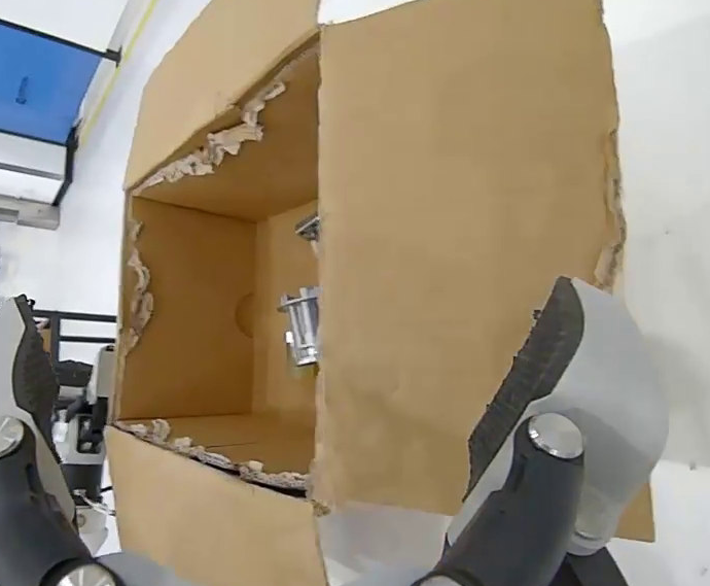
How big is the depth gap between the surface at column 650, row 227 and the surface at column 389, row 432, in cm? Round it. 7
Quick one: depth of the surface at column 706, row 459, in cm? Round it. 25
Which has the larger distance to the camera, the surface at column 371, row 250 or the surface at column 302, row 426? surface at column 302, row 426
